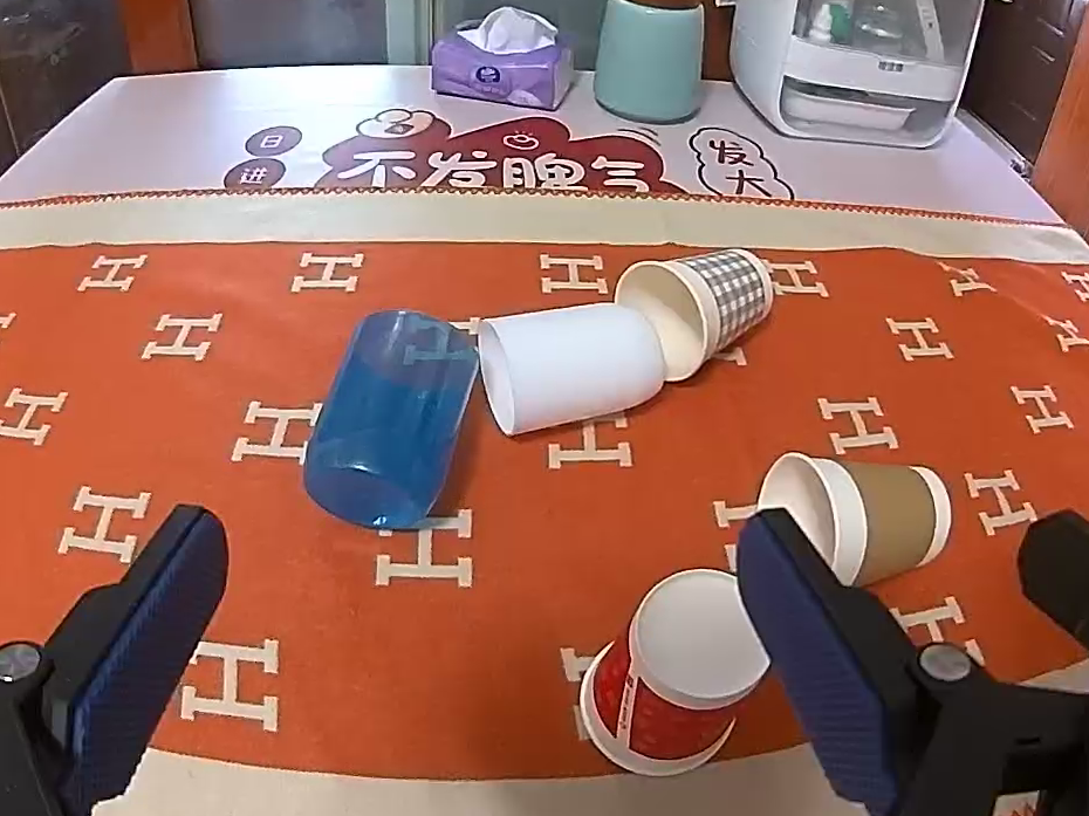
(1) Name the side of the blue plastic cup at (394, 417) where the teal canister is, right or left.
Solution: right
(2) Which is horizontally closer to the right edge of the image, the checked cup at (698, 306) or the blue plastic cup at (394, 417)?
Solution: the checked cup
(3) If a person described the brown-sleeved cup at (862, 516) as being to the left of the red paper cup at (669, 674) here, did they get it right?
Solution: no
